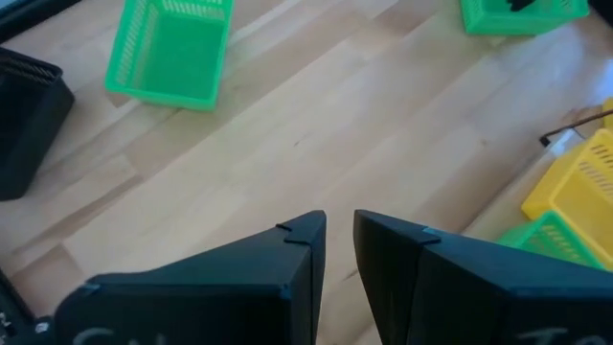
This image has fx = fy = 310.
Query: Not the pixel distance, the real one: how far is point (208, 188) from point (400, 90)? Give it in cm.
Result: Close to 28 cm.
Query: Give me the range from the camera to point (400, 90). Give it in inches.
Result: Point (400, 90) sits about 16 in away.
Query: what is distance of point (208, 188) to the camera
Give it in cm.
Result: That's 36 cm.
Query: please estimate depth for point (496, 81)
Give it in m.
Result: Point (496, 81) sits about 0.43 m away.
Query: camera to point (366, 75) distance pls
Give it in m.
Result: Roughly 0.41 m from the viewpoint.
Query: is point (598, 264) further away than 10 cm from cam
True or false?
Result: true
